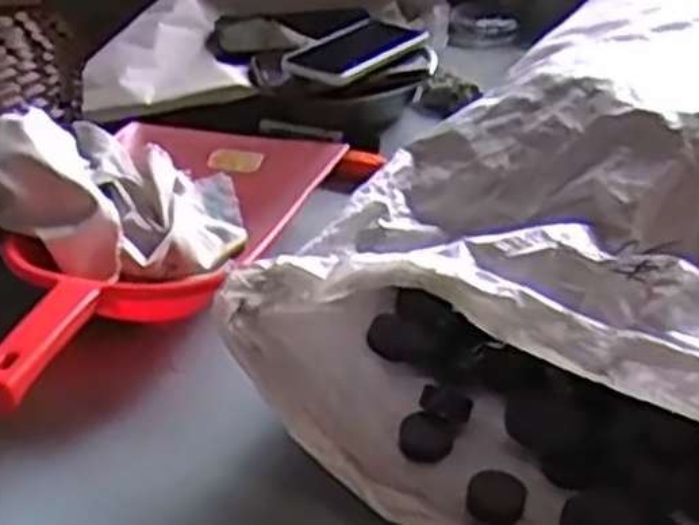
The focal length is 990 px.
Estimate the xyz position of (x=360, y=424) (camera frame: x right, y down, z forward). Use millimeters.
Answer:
(7, 103, 630)

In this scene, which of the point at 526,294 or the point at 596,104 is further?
the point at 596,104

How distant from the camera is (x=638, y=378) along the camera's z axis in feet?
1.714

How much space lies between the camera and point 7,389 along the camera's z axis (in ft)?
1.891

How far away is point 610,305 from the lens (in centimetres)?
57.3

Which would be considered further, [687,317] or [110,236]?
[110,236]

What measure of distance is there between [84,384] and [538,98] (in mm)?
374

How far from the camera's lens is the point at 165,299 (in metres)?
0.661

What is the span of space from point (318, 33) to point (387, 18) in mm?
99

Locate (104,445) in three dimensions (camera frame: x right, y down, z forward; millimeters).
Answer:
(-159, 119, 639)

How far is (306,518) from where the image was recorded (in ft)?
1.898

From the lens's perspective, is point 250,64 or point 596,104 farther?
point 250,64

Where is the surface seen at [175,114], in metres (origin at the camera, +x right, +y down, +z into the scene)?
(-0.169, -0.144, 0.958)

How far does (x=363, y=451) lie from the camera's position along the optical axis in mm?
616

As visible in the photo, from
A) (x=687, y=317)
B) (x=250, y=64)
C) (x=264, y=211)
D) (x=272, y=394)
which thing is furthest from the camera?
(x=250, y=64)

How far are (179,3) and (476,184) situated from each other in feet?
1.679

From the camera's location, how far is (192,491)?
1.970 ft

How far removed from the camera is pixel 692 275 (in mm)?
571

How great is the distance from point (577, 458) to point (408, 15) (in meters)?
0.631

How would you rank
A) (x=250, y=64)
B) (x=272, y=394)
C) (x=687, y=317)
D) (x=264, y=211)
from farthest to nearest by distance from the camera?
(x=250, y=64) → (x=264, y=211) → (x=272, y=394) → (x=687, y=317)

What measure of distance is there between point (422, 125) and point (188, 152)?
0.252m

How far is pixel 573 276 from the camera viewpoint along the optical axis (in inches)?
22.79

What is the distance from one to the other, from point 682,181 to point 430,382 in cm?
20.7
